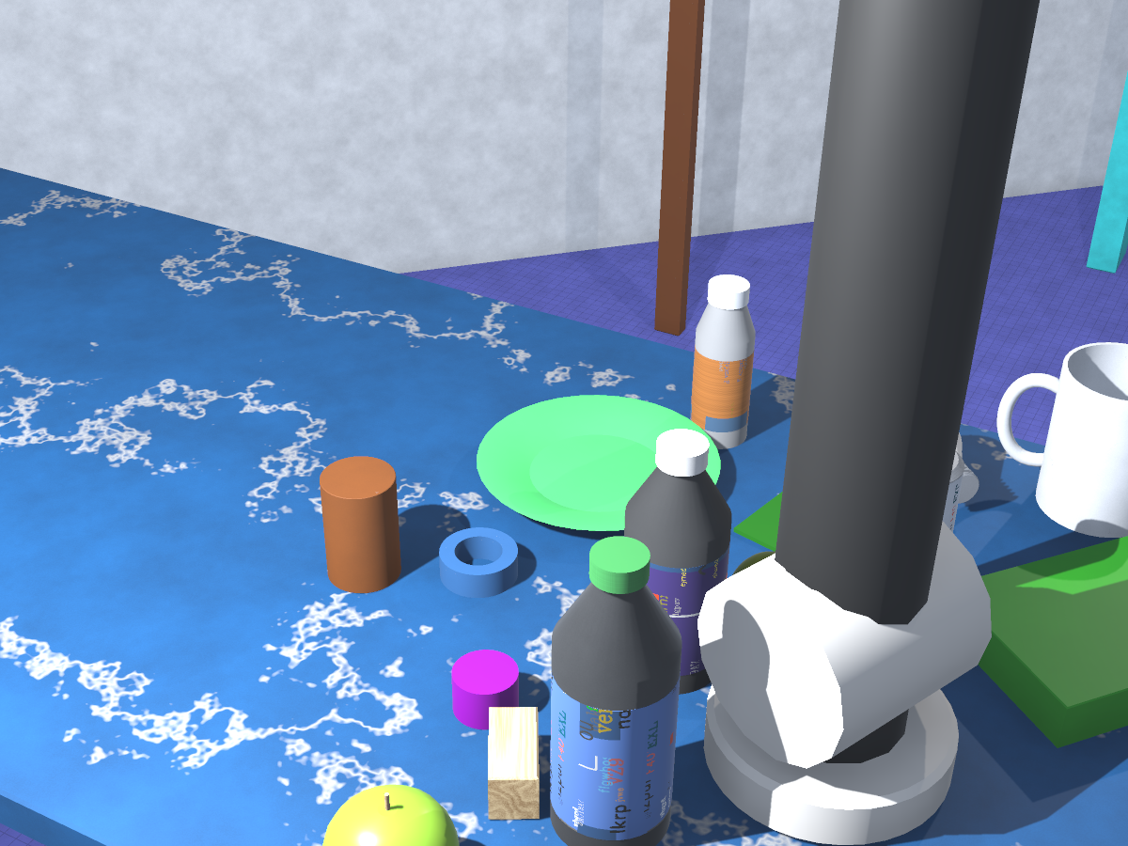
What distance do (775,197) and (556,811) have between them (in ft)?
9.338

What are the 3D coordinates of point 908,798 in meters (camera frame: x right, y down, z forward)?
(0.185, 0.201, 0.838)

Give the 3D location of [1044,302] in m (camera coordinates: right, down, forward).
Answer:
(1.014, -0.255, 3.295)

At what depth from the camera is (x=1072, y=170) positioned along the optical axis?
376.0 cm

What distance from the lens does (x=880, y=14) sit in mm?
640

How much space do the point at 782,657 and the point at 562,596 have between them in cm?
24.8

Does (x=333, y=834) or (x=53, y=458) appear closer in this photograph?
(x=333, y=834)

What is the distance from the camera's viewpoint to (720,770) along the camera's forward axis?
0.874 metres

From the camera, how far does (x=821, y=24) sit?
11.025 feet

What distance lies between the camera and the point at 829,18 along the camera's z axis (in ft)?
11.017

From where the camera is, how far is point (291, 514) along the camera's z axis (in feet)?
3.620

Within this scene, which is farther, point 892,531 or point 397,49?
point 397,49

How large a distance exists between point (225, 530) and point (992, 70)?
0.644m

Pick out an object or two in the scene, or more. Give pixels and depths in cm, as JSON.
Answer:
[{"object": "block", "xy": [513, 763], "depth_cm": 85.5}, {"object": "cylinder", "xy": [361, 524], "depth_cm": 99.9}]

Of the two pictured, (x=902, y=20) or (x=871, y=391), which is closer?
(x=902, y=20)

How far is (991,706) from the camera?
945mm

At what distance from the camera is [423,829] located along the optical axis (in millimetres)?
778

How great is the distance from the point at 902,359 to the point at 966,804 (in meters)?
0.300
